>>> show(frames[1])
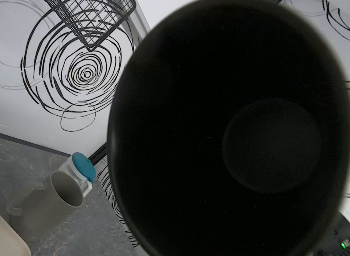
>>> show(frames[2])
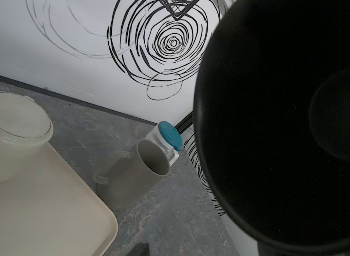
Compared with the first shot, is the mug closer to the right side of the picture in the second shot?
Yes
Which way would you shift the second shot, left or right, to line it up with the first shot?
Left
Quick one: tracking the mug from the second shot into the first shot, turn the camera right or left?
Left
